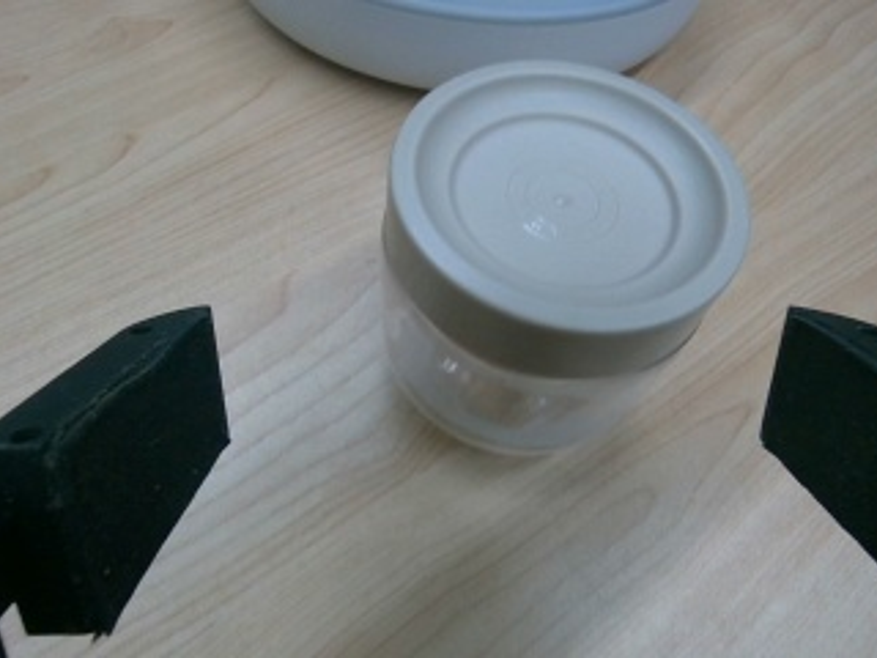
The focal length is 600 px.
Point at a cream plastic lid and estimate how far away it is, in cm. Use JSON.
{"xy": [565, 228], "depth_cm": 12.9}
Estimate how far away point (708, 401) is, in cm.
20.0
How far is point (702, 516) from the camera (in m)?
0.18
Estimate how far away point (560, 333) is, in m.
0.11
